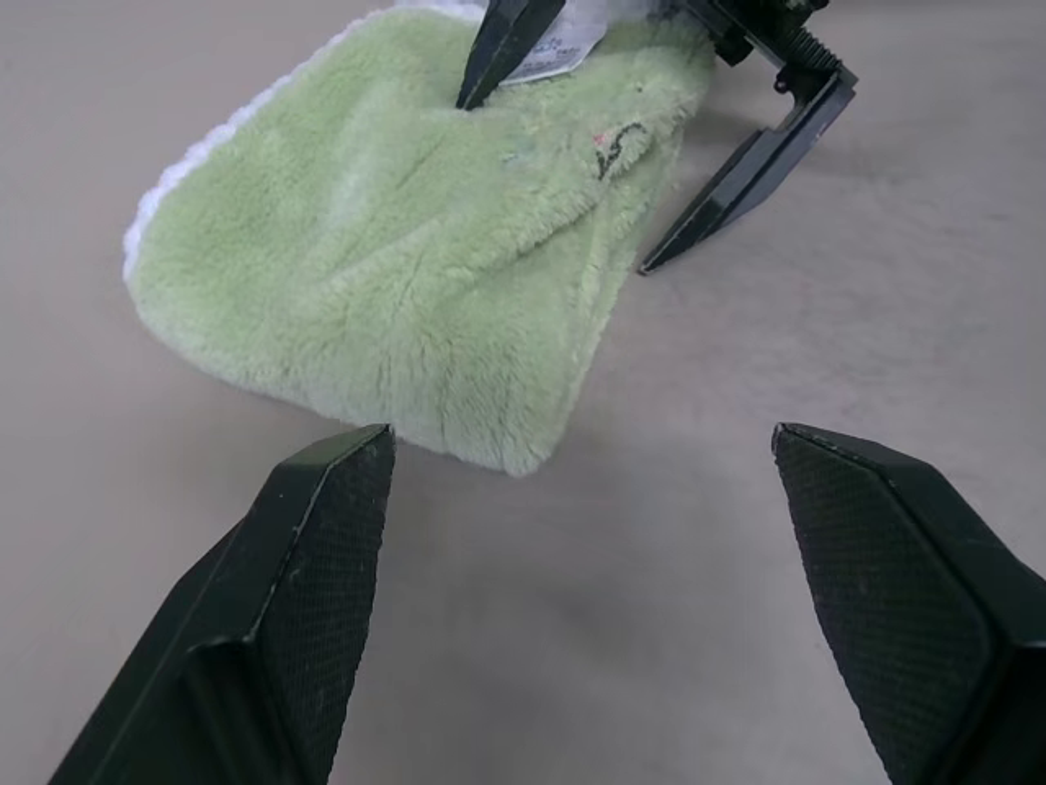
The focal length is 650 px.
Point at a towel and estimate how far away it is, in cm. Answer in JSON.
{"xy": [368, 252], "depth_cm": 15.9}
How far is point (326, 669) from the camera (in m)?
0.07
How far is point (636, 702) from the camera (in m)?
0.12
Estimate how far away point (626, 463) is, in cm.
15.1
